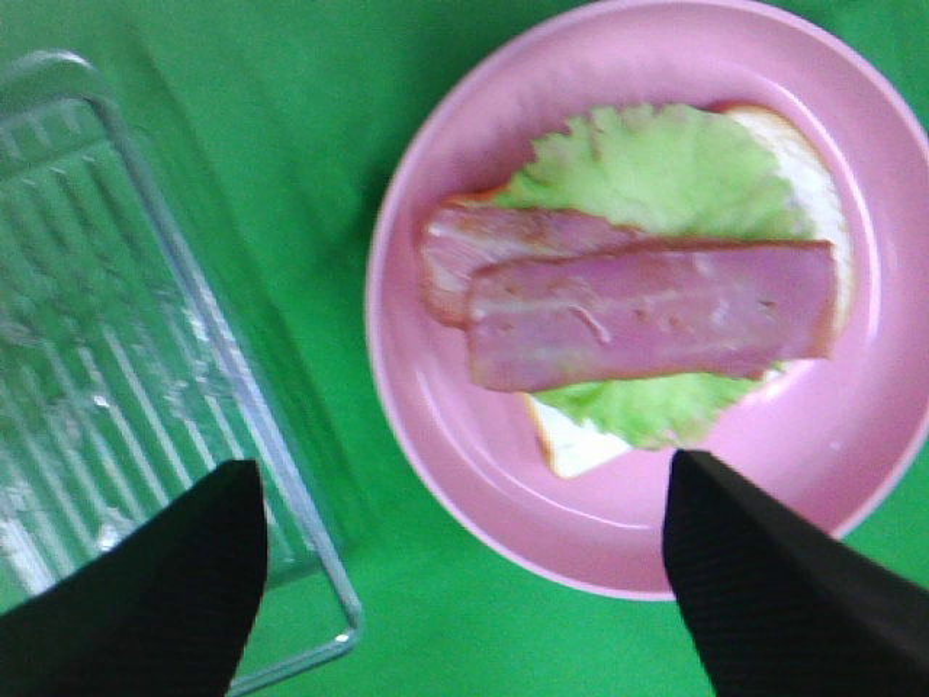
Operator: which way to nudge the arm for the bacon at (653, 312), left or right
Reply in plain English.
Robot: Easy: right.
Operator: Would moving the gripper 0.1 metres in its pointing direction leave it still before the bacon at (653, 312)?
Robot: yes
